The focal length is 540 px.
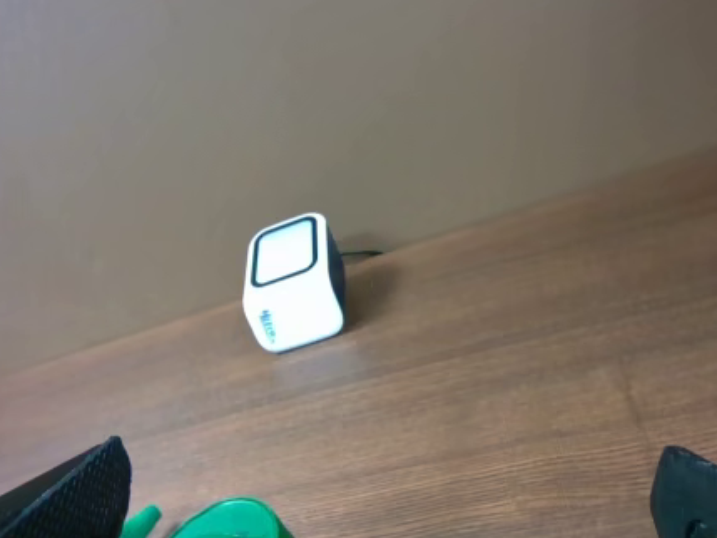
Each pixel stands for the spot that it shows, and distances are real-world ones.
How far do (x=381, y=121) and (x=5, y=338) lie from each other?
0.595 metres

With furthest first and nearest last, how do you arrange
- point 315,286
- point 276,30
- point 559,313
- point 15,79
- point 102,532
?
point 15,79, point 276,30, point 315,286, point 559,313, point 102,532

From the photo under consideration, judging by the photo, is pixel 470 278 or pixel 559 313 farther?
pixel 470 278

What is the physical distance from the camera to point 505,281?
1.593ft

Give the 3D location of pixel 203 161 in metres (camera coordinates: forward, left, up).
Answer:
(0.615, 0.172, 0.120)

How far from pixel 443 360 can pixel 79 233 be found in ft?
1.609

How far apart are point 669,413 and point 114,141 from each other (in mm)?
593

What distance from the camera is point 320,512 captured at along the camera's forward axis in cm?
33.7

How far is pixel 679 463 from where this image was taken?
0.276ft

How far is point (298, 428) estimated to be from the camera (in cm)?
42.1

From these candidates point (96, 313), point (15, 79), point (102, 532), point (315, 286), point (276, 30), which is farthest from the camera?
point (96, 313)

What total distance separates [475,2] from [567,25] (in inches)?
3.63

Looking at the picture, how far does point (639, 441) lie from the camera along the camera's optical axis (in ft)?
0.940

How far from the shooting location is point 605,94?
1.762ft

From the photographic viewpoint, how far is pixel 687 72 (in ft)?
1.702

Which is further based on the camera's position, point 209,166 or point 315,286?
point 209,166

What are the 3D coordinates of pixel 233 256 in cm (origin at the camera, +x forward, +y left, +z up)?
(67.0, 15.1, 1.5)

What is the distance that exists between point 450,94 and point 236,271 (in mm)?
329

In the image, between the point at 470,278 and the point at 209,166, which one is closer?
the point at 470,278

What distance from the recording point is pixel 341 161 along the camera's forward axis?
0.600 meters

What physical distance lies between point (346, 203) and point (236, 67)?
182 mm

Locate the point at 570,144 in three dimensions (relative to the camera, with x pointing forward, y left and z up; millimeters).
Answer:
(564, -226, 133)

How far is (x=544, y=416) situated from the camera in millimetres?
331
